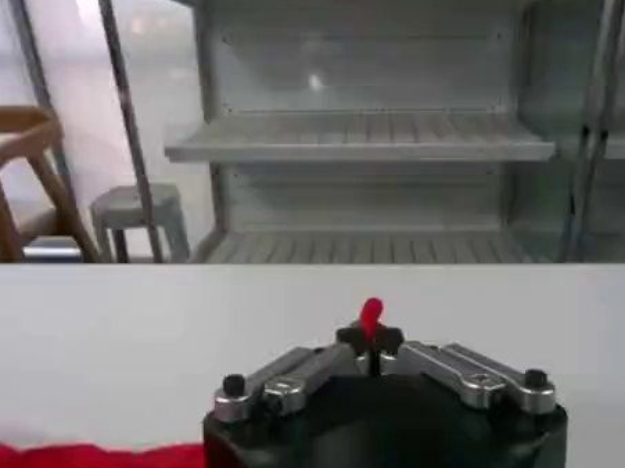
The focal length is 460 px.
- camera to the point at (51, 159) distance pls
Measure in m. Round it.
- 1.83 m
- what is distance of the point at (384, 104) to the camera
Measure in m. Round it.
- 1.35 m
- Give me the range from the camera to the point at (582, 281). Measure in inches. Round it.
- 14 in
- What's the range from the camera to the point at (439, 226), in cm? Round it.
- 143 cm
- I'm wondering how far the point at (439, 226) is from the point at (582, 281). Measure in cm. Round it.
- 110 cm
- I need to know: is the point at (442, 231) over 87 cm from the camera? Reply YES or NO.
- YES
